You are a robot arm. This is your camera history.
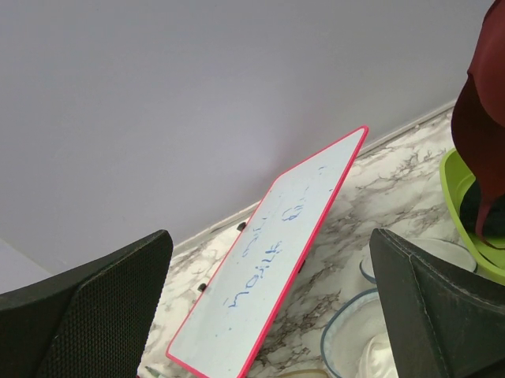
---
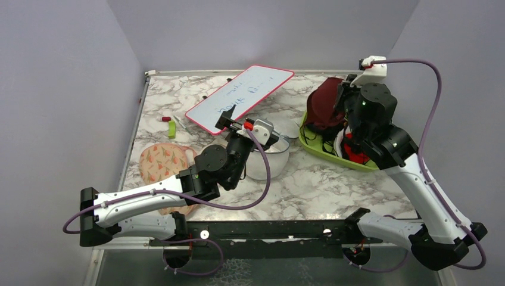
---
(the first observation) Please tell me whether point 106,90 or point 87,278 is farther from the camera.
point 106,90
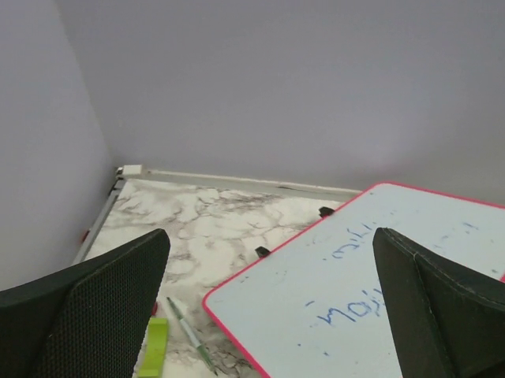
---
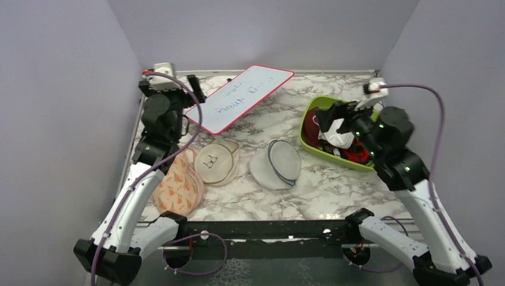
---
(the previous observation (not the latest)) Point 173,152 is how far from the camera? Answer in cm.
70.0
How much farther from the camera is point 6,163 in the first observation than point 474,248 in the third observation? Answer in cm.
24.8
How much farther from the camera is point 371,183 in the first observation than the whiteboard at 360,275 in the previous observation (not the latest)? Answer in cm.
24.5
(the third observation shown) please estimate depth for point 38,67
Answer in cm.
50.3
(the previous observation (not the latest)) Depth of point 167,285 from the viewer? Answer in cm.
54.7
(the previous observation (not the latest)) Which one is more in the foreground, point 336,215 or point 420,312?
point 420,312
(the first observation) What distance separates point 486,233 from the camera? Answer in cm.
47.2
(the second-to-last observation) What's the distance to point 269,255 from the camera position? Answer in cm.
55.2
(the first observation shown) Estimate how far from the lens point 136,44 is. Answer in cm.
60.0
